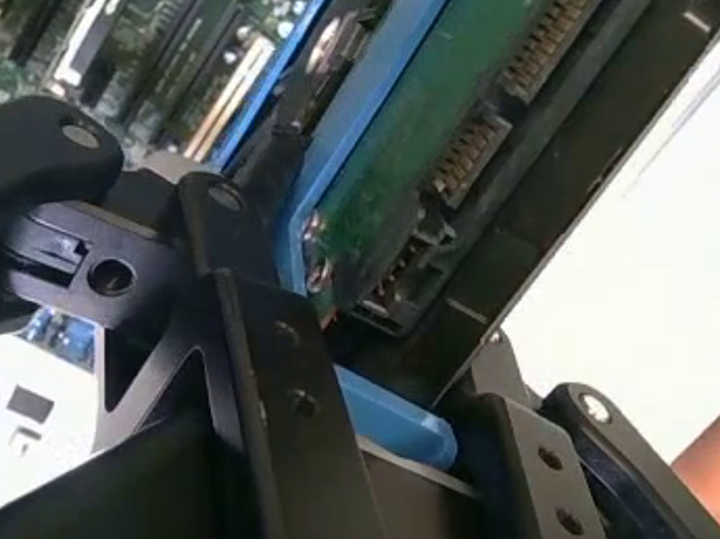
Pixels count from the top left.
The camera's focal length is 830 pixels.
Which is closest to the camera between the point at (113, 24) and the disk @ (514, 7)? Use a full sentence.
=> Measured from the camera, the closer of the point at (113, 24) and the disk @ (514, 7) is the disk @ (514, 7).
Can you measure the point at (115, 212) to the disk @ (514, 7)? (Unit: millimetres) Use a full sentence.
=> The 3D distance between the point at (115, 212) and the disk @ (514, 7) comes to 60 mm.
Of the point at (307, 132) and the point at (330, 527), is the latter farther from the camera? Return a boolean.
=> False
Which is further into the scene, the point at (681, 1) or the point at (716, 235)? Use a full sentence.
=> In terms of distance to the camera, between the point at (681, 1) and the point at (716, 235) the larger belongs to the point at (716, 235).
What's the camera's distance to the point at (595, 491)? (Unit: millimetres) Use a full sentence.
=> The point at (595, 491) has a depth from the camera of 118 mm.
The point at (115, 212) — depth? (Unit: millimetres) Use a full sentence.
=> From the viewpoint of this photo, the point at (115, 212) is 110 mm away.
